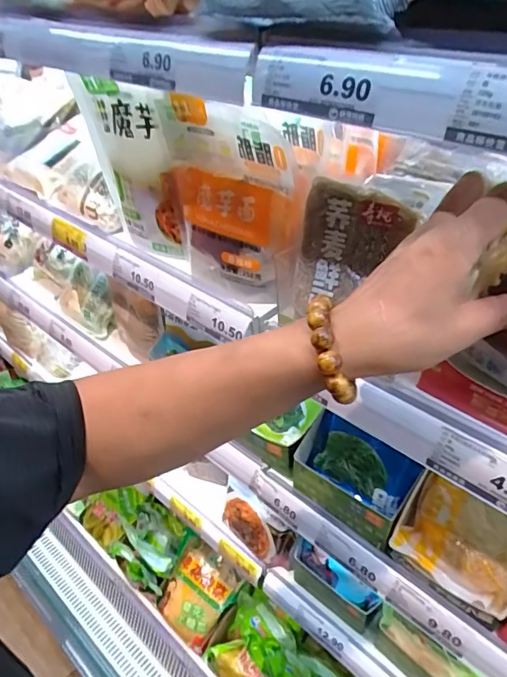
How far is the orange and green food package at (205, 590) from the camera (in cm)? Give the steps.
Endpoints: (221, 556), (176, 633)
Actual size ≈ 18.9 cm
Size in the image = √((221 − 176)² + (633 − 556)²) = 89 px
Focal length ≈ 480 px
Distance = focal length × actual size ÷ size in the image = 480 × 18.9 ÷ 89 = 101.9 cm
